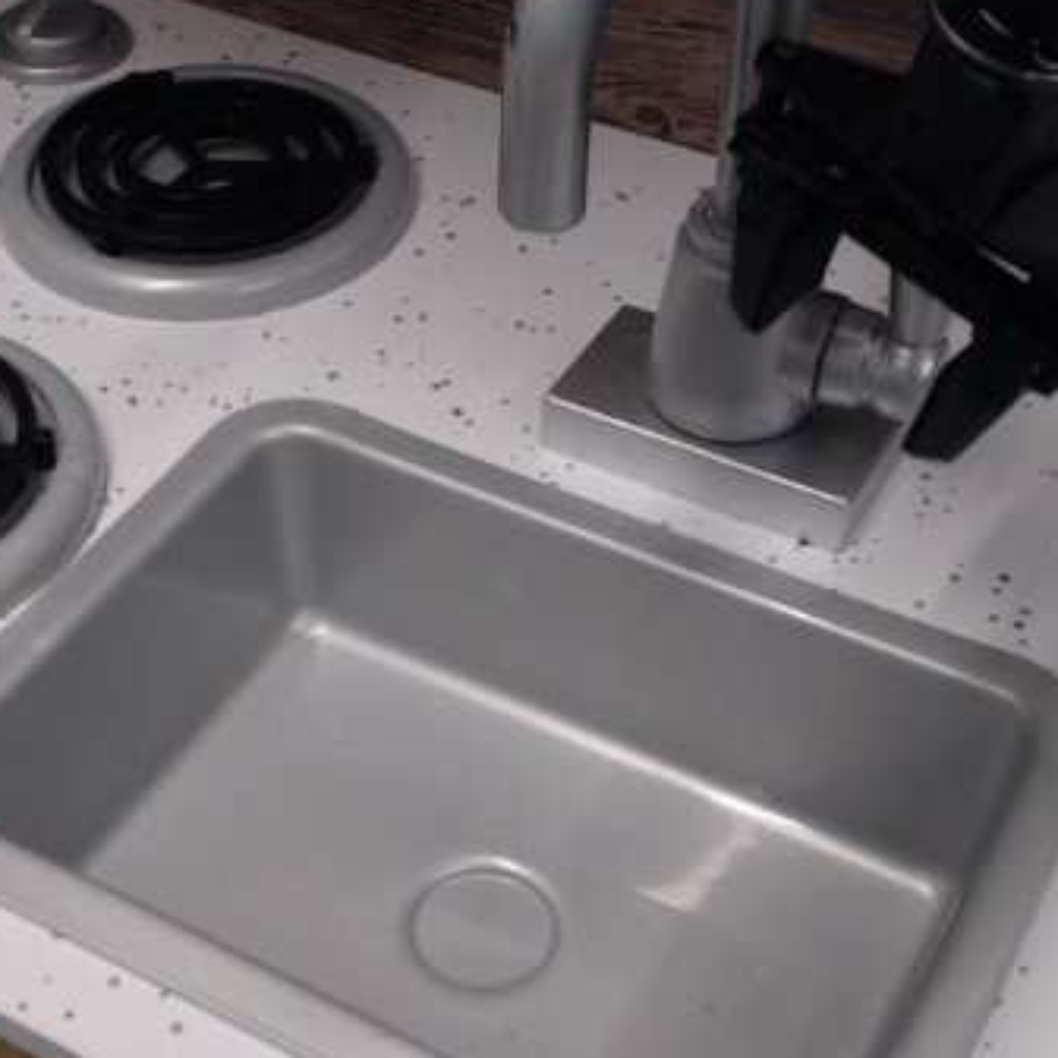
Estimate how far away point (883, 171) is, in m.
0.405
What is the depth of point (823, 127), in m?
0.413
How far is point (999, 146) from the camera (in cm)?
38.0
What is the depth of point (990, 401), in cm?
41.8
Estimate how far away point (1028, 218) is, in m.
0.402
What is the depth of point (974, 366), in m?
0.415
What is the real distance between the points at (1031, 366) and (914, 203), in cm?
4.5
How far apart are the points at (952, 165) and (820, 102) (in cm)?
3.7
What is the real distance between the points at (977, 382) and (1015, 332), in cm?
1.6
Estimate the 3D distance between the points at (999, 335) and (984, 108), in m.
0.051
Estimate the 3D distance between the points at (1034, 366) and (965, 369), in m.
0.015
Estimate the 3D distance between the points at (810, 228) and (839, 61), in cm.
4.1
